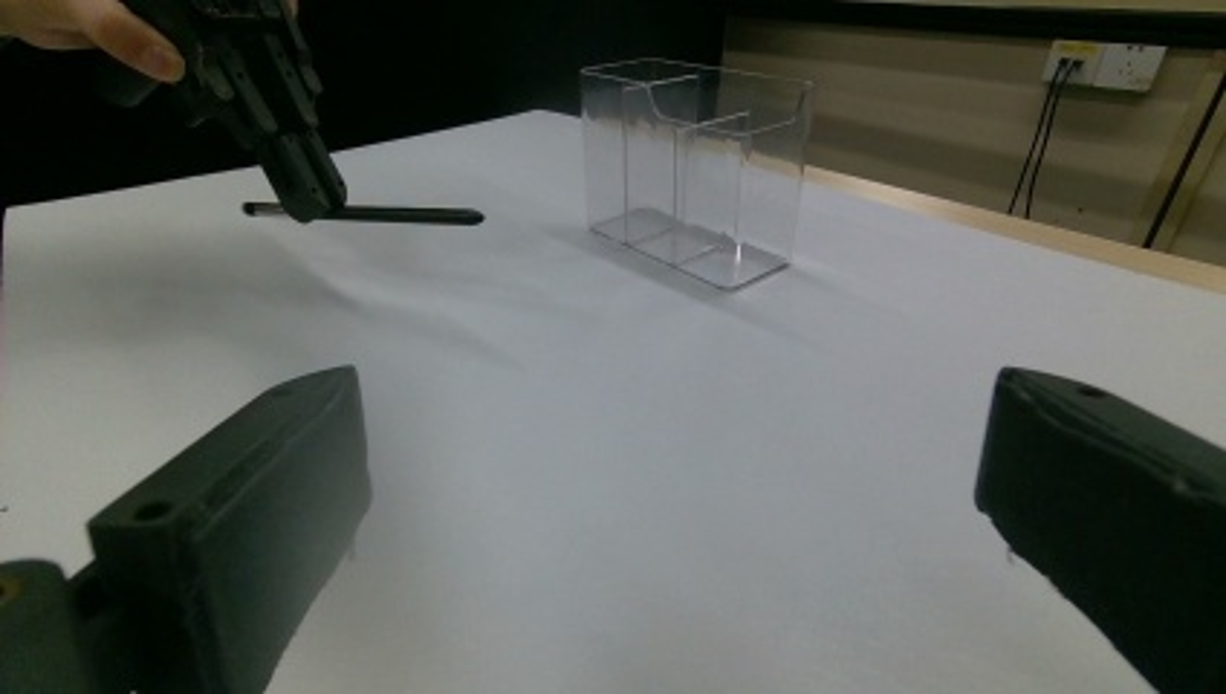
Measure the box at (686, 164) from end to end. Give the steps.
Actual size: about 11.9 cm
Edge pixels: (674, 267), (699, 69)
Size in pixels = sqrt((699 - 674)^2 + (267 - 69)^2) = 200 px
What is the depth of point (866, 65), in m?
1.420
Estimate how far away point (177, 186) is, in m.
0.518
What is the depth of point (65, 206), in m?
0.483
